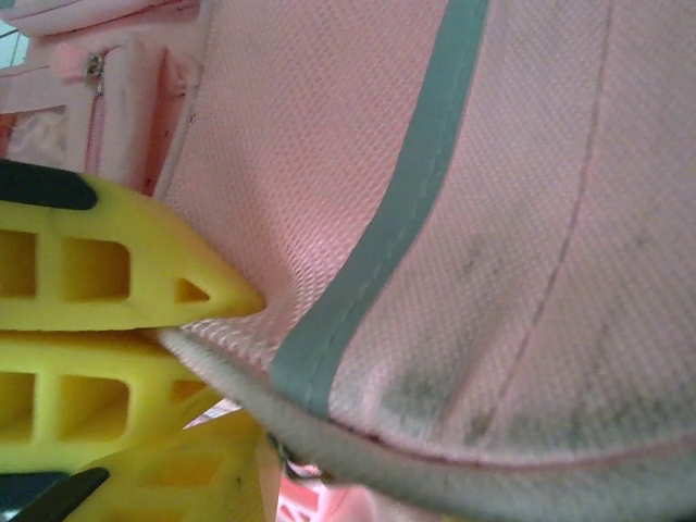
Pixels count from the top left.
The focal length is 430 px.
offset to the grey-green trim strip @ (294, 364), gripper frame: Left: 1 cm, then up: 3 cm, then back: 2 cm.
